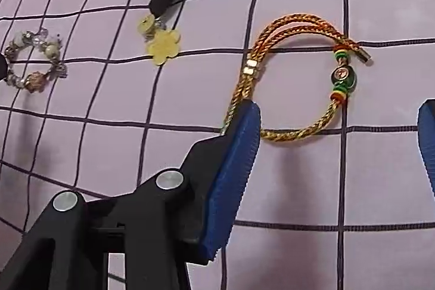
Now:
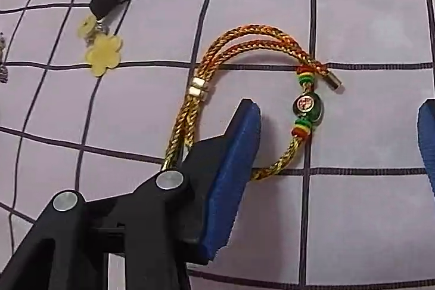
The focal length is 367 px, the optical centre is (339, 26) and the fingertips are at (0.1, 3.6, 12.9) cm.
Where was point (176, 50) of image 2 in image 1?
[230, 39]
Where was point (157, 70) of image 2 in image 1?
[214, 56]
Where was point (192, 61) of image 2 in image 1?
[245, 48]
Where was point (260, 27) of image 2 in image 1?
[301, 16]
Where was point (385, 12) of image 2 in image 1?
[406, 0]
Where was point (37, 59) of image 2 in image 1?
[97, 55]
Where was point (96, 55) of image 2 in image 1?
[156, 47]
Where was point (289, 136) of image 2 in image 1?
[328, 101]
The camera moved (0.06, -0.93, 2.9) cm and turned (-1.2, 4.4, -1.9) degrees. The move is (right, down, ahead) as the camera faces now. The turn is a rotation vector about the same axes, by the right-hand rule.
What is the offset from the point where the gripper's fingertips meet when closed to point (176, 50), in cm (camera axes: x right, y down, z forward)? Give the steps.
Same point in image 1: (230, 39)
Lens distortion: significant, but it mostly cancels in the depth
With the camera's turn undone = (230, 39) rotated by (1.2, -4.4, 1.9) degrees = (198, 27)
Parallax in y = 27 - 50 = -23 px
Pixels from centre = 27 - 26 = 1 px
Depth = (focal length * move down - pixels from centre * move ahead) / parallax = (367 * (-0.93) - 1 * 2.9) / (-23) = (-341.31 - 2.9) / (-23) = -344.21 / (-23) = 15.0 cm
Right of the camera ≈ -7.1 cm
Down from the camera ≈ 1.1 cm
Offset = (right, down, depth) - fingertips = (-7.1, 1.1, 15.0) - (0.1, 3.6, 12.9) = (-7.2, -2.5, 2.1) cm
Would closing now pinch that exact spot? no
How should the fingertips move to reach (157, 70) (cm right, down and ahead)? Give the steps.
Same point in image 1: (214, 56)
Lens distortion: too large to triangulate
Estimated depth ≈ 13.6 cm
Right of the camera ≈ -7.4 cm
Down from the camera ≈ 1.8 cm
Offset = (right, down, depth) - fingertips = (-7.4, 1.8, 13.6) - (0.1, 3.6, 12.9) = (-7.5, -1.8, 0.7) cm
Would closing now pinch that exact spot? no
